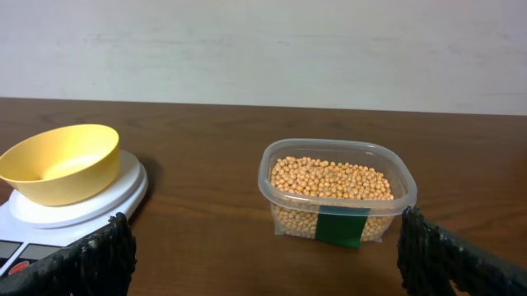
which way to nudge the arm for the green label @ 339,227, left or right
right
What is the forward (approach-axis) distance from the jaw tips to the white scale @ 41,228? Give it in cm. Leave out the unit.
14.6
how much to nudge the hand left or right for the pale yellow bowl @ 59,167
Give it in cm. Leave out the unit. Use signs: + is right.
-25.7
Robot self-check: advance 28 centimeters in gripper direction; still short of the pale yellow bowl @ 59,167? (yes/no)
no
